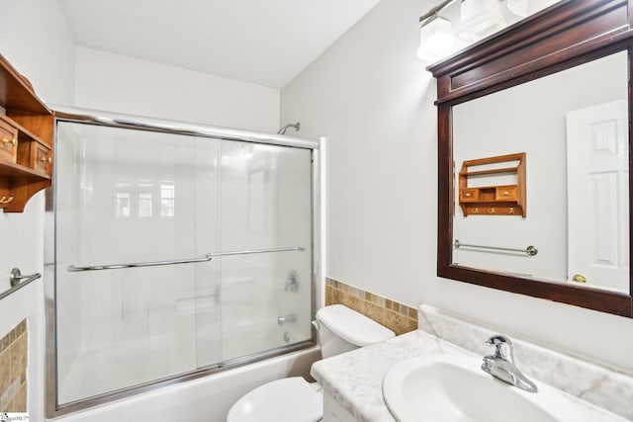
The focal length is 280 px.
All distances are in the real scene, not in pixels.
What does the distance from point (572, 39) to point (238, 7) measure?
4.71 ft

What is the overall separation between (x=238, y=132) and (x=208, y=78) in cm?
88

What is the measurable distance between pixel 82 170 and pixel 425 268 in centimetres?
178

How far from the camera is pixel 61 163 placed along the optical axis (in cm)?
136

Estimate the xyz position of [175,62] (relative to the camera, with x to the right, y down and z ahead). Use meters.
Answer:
(-1.03, -1.08, 2.06)

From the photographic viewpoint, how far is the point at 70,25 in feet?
5.29

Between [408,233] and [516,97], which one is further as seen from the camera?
[408,233]

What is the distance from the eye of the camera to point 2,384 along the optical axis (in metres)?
0.91

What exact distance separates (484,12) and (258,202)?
1.59 meters

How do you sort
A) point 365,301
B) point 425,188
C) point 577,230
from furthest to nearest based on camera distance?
point 365,301 → point 425,188 → point 577,230

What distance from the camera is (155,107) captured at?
206 centimetres

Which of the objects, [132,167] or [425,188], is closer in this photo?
[425,188]

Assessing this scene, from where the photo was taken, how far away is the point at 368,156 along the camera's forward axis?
1511mm

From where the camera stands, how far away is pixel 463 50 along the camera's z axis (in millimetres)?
1000

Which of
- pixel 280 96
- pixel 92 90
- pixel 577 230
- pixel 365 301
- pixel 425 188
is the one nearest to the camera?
pixel 577 230

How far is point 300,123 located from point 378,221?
1141mm

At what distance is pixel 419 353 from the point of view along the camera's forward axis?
0.97 meters

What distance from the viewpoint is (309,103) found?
2.07 m

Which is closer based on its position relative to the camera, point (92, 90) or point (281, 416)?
point (281, 416)

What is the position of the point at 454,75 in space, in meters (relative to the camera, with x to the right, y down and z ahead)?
(0.52, -0.52, 1.07)

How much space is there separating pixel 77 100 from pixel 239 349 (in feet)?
6.31

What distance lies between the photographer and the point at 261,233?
2016mm

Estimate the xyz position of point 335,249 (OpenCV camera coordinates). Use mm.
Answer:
(123, 246, 1796)
